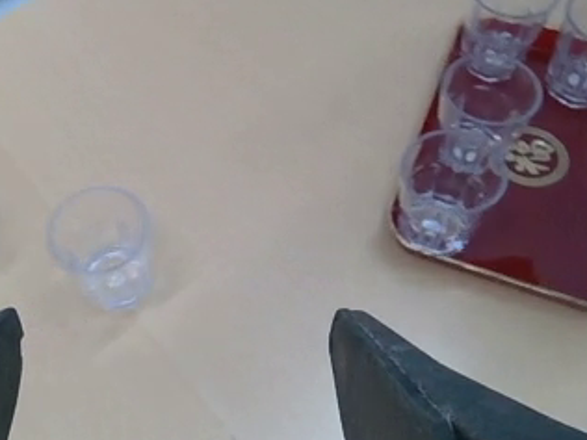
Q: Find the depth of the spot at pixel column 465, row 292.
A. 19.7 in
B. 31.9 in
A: A. 19.7 in
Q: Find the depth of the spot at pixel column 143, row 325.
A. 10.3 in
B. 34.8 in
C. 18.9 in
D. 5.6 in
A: C. 18.9 in
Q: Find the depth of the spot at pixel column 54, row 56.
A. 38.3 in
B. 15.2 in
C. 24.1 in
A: C. 24.1 in
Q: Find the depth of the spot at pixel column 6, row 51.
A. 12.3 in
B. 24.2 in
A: B. 24.2 in
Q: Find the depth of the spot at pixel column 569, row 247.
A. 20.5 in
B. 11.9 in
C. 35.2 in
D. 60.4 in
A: A. 20.5 in
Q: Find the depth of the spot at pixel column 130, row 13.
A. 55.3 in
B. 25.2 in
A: B. 25.2 in
